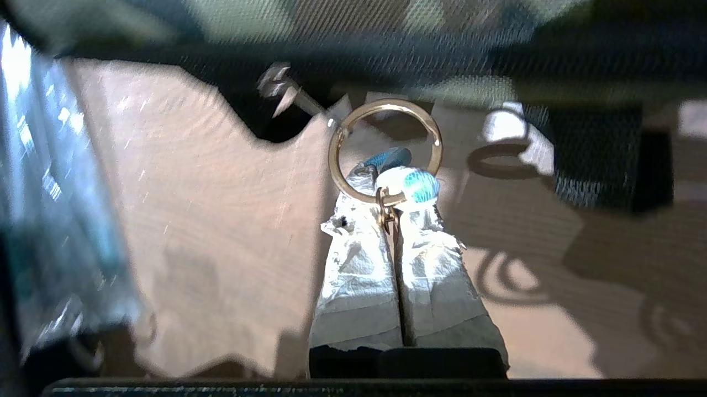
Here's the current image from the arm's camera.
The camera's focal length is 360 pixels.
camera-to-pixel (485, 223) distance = 24 centimetres.
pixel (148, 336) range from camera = 51 centimetres.
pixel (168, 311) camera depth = 47 centimetres.
